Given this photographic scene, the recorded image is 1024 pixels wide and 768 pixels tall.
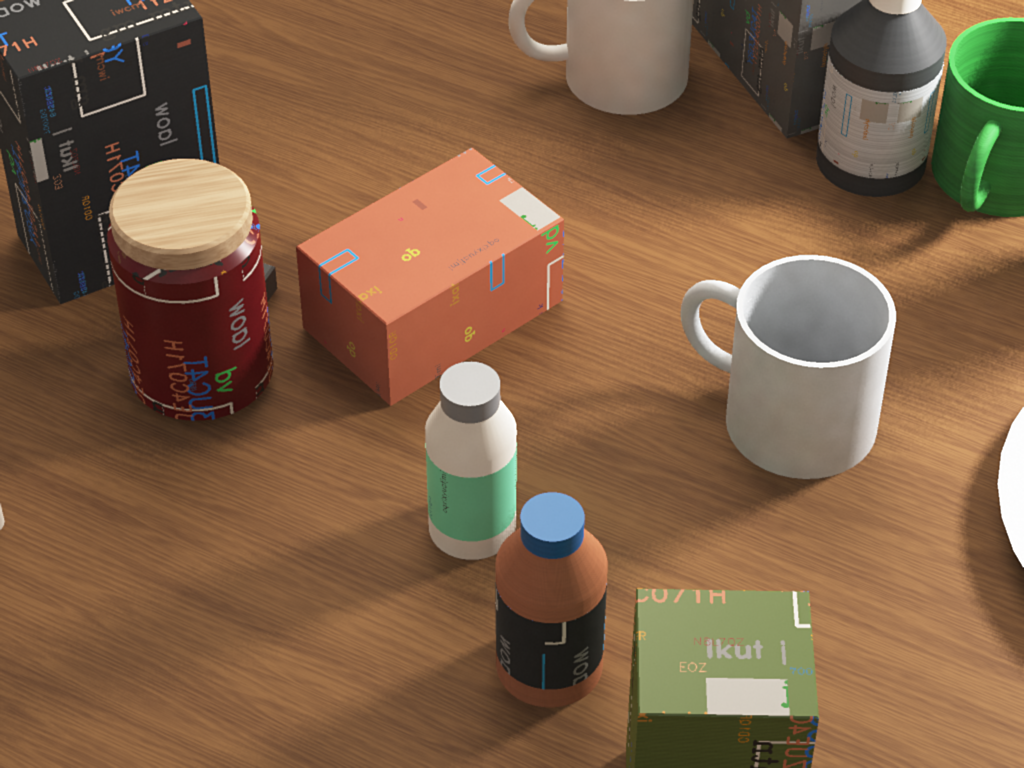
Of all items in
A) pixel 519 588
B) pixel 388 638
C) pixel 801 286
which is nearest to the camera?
pixel 519 588

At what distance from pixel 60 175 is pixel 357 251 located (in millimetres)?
168

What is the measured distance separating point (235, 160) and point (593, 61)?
228 millimetres

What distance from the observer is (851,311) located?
1.31 meters

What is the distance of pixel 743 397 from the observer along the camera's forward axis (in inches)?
50.56

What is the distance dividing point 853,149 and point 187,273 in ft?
1.39

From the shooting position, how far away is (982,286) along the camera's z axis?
1401mm

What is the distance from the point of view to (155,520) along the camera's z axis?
128.0 cm

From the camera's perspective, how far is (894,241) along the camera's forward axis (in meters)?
1.43

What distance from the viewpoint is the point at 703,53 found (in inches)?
60.89

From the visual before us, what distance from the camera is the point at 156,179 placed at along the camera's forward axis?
126.9cm

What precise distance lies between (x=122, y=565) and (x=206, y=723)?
4.43 inches

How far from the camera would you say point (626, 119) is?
1.50m

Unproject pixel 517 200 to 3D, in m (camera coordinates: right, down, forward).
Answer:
(0.003, -0.103, 1.355)

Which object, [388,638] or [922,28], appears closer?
[388,638]

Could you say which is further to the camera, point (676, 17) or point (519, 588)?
point (676, 17)

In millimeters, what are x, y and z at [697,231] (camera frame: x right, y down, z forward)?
(110, -90, 1433)
